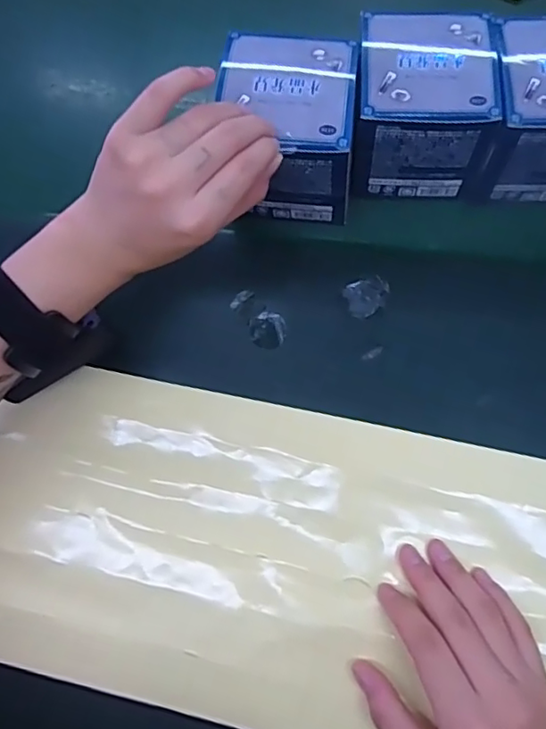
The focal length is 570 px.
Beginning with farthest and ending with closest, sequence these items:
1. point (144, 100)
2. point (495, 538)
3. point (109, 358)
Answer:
1. point (109, 358)
2. point (495, 538)
3. point (144, 100)

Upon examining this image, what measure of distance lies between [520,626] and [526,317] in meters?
0.176

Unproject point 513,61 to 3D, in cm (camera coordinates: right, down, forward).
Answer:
(14.1, -17.8, 30.5)

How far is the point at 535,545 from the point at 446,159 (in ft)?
0.761

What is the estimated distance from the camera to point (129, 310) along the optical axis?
1.225ft

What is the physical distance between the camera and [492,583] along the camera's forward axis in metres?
0.322

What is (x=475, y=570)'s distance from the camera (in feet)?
1.075

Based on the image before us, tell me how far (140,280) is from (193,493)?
13.8cm

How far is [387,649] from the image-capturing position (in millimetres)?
323

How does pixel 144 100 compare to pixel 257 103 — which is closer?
pixel 144 100

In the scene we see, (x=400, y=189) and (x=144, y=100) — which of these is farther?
(x=400, y=189)

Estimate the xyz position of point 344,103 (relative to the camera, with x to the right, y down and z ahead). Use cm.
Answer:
(4.1, -15.0, 30.8)

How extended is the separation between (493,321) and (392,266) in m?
0.075

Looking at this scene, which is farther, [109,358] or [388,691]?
[109,358]

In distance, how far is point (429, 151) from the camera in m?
0.332

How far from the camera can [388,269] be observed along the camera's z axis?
1.224 feet

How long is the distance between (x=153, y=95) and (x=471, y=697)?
314 mm

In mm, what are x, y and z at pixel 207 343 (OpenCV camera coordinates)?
(-41, -15, 378)

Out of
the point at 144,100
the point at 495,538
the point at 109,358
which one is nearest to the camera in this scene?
the point at 144,100

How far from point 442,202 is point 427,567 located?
235 millimetres

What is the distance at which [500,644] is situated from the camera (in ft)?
0.971

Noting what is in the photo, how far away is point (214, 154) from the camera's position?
0.880ft

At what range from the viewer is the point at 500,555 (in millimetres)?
329
